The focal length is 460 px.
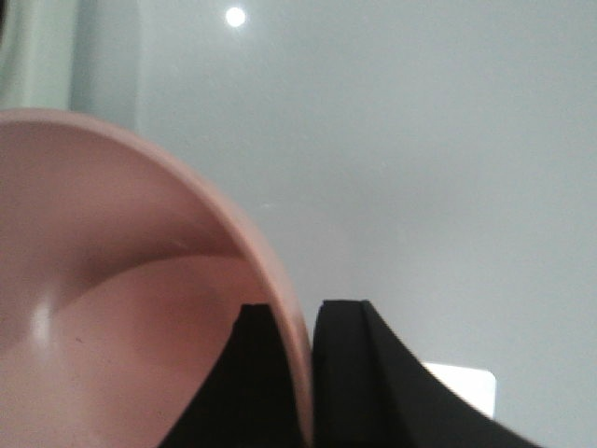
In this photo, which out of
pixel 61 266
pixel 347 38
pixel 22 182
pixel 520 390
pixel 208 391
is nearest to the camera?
pixel 208 391

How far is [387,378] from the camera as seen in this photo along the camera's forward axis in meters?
0.080

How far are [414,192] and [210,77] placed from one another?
128mm

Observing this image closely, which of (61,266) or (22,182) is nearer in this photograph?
(22,182)

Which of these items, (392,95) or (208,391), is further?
(392,95)

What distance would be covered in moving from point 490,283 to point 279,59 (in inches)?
6.29

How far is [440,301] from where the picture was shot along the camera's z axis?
0.229 m

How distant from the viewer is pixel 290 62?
25.1 cm

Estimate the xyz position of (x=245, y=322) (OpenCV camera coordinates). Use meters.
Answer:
(-0.011, 0.025, 0.104)

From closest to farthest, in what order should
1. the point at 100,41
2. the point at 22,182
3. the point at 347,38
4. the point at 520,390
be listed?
the point at 22,182, the point at 520,390, the point at 347,38, the point at 100,41

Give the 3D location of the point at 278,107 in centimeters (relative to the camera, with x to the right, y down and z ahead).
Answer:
(-1.0, -5.7, 24.9)

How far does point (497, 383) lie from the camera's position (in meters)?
0.223

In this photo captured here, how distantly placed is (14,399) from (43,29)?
164mm

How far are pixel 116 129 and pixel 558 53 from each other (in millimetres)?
228

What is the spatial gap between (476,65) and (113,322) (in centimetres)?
20.5

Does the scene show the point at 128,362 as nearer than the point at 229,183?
Yes

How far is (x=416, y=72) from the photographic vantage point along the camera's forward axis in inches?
9.43

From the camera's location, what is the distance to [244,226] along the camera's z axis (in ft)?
0.714

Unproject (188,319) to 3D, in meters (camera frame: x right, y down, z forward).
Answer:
(-0.036, 0.036, 0.155)

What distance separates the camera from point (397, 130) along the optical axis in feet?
0.782

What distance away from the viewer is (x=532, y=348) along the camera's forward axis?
222 millimetres

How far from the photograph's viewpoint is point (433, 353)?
22.8 centimetres
